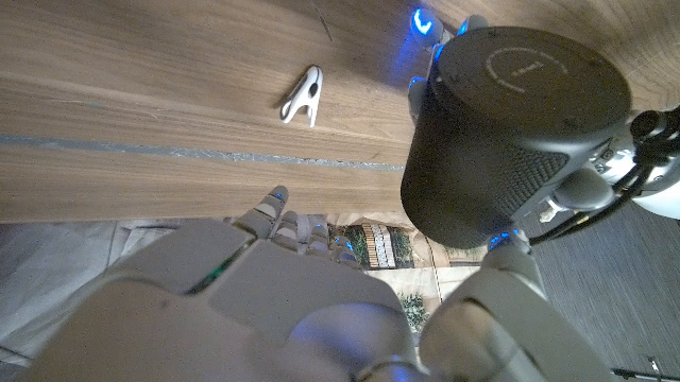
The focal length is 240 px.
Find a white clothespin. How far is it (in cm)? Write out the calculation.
Position in the image: (303, 97)
Edges: (291, 92), (319, 97)
Apparent span = sqrt((319 - 291)^2 + (97 - 92)^2) = 28 px
True span ≈ 2.7 cm
Depth = focal length * true span / apparent span = 240 * 2.7 / 28 = 23.1 cm
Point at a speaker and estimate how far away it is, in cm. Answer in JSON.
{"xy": [525, 107], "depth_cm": 9.2}
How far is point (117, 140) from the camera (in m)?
0.246
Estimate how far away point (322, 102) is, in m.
0.250
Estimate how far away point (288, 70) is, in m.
0.207
